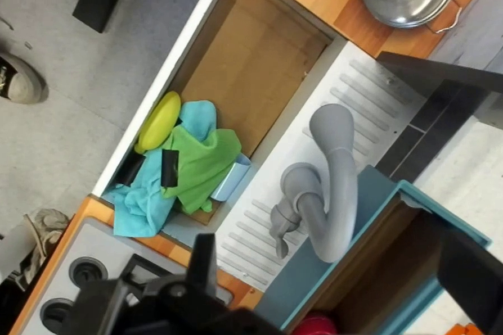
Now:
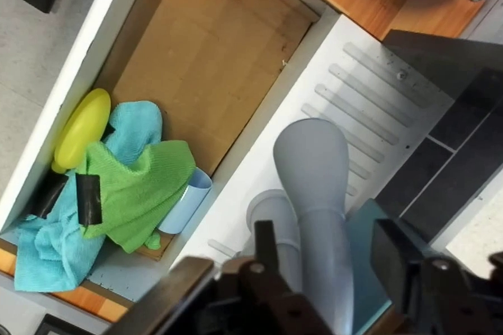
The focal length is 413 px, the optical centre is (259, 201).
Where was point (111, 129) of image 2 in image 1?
[180, 121]
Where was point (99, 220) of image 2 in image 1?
[175, 184]
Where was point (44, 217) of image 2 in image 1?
[128, 185]
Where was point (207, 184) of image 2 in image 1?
[248, 163]
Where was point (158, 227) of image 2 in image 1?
[211, 195]
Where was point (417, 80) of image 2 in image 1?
[400, 85]
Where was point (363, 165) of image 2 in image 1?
[364, 145]
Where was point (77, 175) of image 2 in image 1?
[163, 150]
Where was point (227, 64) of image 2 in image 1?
[264, 74]
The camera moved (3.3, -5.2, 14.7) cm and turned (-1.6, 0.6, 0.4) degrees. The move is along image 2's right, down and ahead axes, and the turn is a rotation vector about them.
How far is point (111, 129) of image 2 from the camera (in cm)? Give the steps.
In image 1: (180, 121)
Lens distortion: small
With the camera's turn undone = (180, 121) rotated by (1.6, -0.6, -0.4) degrees = (174, 109)
Disparity in x = 174 - 111 = 63 px
Pixels from centre = 174 - 259 = -85 px
Depth = (focal length * move right - pixels from centre * move ahead) / disparity = (413 * 3.3 - (-85) * 14.7) / 63 = (1362.9 - (-1249.5)) / 63 = 2612.4 / 63 = 41.5 cm
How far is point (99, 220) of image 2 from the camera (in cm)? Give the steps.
In image 1: (175, 184)
Lens distortion: small
With the camera's turn undone = (175, 184) rotated by (1.6, -0.6, -0.4) degrees = (170, 173)
Disparity in x = 170 - 99 = 71 px
Pixels from centre = 170 - 259 = -89 px
Depth = (focal length * move right - pixels from centre * move ahead) / disparity = (413 * 3.3 - (-89) * 14.7) / 71 = (1362.9 - (-1308.3)) / 71 = 2671.2 / 71 = 37.6 cm
